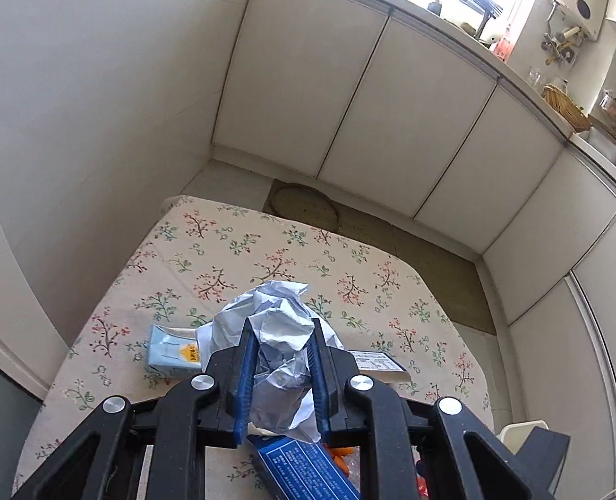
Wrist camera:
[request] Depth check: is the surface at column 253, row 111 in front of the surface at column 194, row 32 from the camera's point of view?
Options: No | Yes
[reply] No
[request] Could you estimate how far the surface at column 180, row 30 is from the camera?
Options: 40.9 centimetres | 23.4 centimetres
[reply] 40.9 centimetres
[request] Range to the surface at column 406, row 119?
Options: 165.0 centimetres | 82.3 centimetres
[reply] 82.3 centimetres
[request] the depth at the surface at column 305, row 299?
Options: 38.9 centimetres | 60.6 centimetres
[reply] 38.9 centimetres
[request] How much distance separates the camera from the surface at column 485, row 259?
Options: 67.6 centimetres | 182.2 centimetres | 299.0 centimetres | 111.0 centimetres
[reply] 111.0 centimetres
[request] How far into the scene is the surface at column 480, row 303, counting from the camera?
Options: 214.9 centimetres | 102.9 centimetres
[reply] 102.9 centimetres
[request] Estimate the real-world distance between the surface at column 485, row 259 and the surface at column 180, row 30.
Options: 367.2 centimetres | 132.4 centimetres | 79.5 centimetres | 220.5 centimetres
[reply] 132.4 centimetres
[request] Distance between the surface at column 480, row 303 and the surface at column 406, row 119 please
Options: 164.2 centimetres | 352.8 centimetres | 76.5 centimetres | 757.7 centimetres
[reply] 76.5 centimetres
